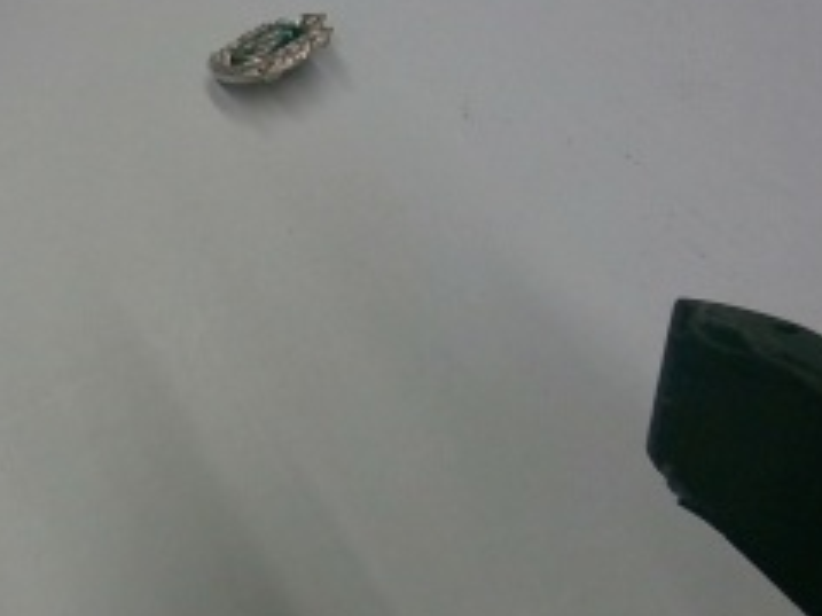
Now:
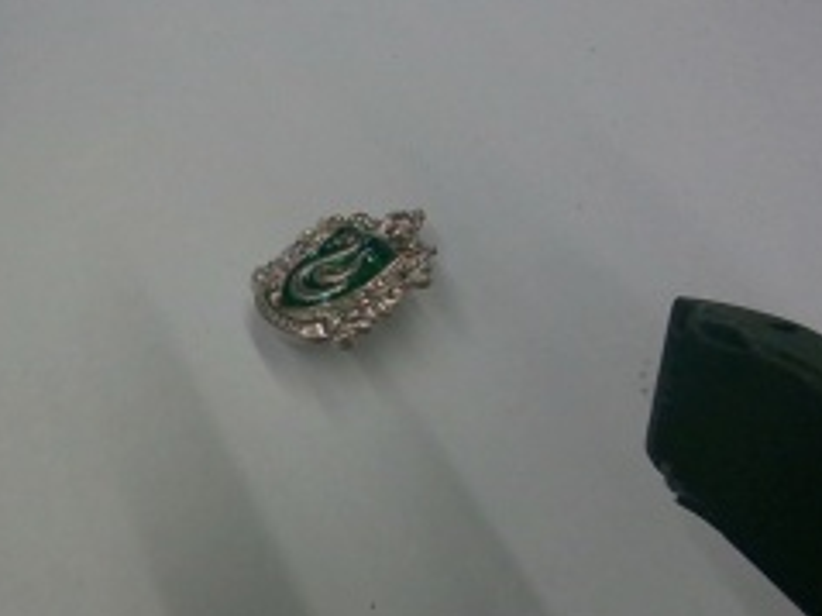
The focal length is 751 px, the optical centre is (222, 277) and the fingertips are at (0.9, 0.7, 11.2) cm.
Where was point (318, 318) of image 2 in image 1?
[254, 65]
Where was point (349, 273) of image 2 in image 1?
[274, 42]
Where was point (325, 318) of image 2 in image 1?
[258, 64]
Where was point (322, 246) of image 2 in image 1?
[257, 35]
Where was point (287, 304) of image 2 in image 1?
[234, 63]
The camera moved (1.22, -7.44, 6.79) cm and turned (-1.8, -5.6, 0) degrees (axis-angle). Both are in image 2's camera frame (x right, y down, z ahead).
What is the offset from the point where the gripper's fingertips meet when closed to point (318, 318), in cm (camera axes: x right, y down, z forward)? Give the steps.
Match in image 1: (254, 65)
Lens distortion: small
With the camera's turn undone = (254, 65) rotated by (1.8, 5.6, 0) degrees = (329, 37)
Parallax in y = 37 - 318 = -281 px
Pixels from centre = 37 - 277 = -240 px
Depth = (focal length * move down - pixels from centre * move ahead) / parallax = (751 * (-7.44) - (-240) * 6.79) / (-281) = (-5587.44 - (-1629.6)) / (-281) = -3957.84 / (-281) = 14.1 cm
Right of the camera = (x - centre x) * depth / focal length = (318 - 222) * 14.1 / 751 = 1.8 cm
Down from the camera = (y - centre y) * depth / focal length = (318 - 277) * 14.1 / 751 = 0.8 cm
From the fingertips = (right, down, depth) - fingertips = (1.8, 0.8, 14.1) - (0.9, 0.7, 11.2) = (0.9, 0.1, 2.9) cm
Would the fingertips close on that exact spot? no
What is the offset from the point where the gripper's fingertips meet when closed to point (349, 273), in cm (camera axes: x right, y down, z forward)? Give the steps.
Match in image 1: (274, 42)
Lens distortion: small
With the camera's turn undone = (274, 42) rotated by (1.8, 5.6, 0) degrees = (349, 13)
Parallax in y = 13 - 273 = -260 px
Pixels from centre = 13 - 277 = -264 px
Depth = (focal length * move down - pixels from centre * move ahead) / parallax = (751 * (-7.44) - (-264) * 6.79) / (-260) = (-5587.44 - (-1792.56)) / (-260) = -3794.88 / (-260) = 14.6 cm
Right of the camera = (x - centre x) * depth / focal length = (349 - 222) * 14.6 / 751 = 2.5 cm
Down from the camera = (y - centre y) * depth / focal length = (273 - 277) * 14.6 / 751 = -0.1 cm
From the fingertips = (right, down, depth) - fingertips = (2.5, -0.1, 14.6) - (0.9, 0.7, 11.2) = (1.6, -0.8, 3.4) cm
Would the fingertips close on that exact spot? no
